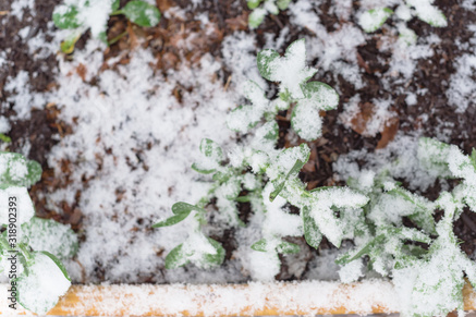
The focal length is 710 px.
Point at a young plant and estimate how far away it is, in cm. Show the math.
Location: (272, 170)
Edge pixels: (255, 275), (303, 39)
Span in pixels = √((303 - 255)² + (275 - 39)²) = 241 px
Actual span ≈ 18.7 cm
Distance from the camera = focal length · actual span / span in pixels = 710 · 18.7 / 241 = 55.1 cm
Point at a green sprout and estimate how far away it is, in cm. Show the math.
Location: (99, 14)
Edge pixels: (53, 21), (158, 9)
Span in pixels = √((158 - 53)² + (21 - 9)²) = 106 px
Actual span ≈ 9.3 cm
Distance from the camera = focal length · actual span / span in pixels = 710 · 9.3 / 106 = 62.3 cm
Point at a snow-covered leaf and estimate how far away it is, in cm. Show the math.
Location: (287, 68)
Edge pixels: (259, 52), (307, 80)
Span in pixels = √((307 - 259)² + (80 - 52)²) = 56 px
Actual span ≈ 4.2 cm
Distance from the camera = focal length · actual span / span in pixels = 710 · 4.2 / 56 = 53.2 cm
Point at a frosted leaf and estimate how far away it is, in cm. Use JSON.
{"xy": [461, 170], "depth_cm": 53.9}
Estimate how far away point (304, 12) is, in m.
0.629
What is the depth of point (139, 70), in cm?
63.4
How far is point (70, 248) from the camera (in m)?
0.606
